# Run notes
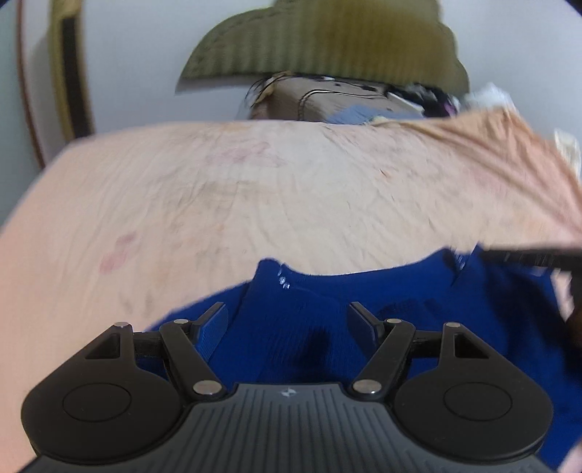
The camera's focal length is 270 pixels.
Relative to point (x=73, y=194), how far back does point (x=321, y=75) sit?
35.5 inches
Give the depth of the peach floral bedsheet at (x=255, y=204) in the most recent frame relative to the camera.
10.6 inches
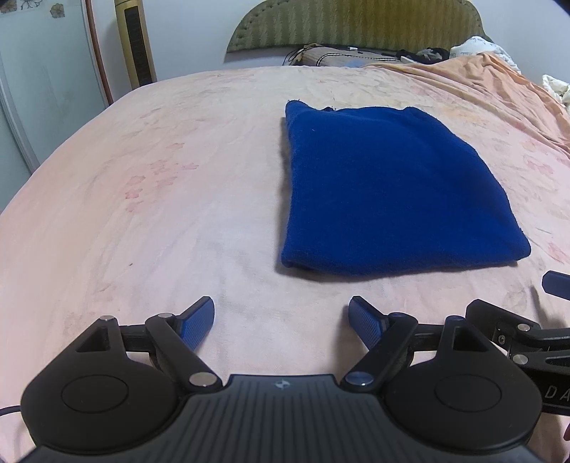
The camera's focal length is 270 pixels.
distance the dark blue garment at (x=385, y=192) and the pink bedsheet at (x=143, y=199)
9.2 inches
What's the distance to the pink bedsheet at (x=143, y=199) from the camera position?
9.8 inches
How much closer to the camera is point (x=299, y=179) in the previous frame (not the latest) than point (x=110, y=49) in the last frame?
25.7 inches
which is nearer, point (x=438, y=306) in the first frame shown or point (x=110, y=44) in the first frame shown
Point (x=438, y=306) in the first frame shown
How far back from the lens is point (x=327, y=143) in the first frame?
16.0 inches
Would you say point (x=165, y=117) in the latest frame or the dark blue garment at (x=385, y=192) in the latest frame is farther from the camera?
Point (x=165, y=117) in the latest frame
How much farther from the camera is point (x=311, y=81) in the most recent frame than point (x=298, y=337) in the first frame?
13.5 inches
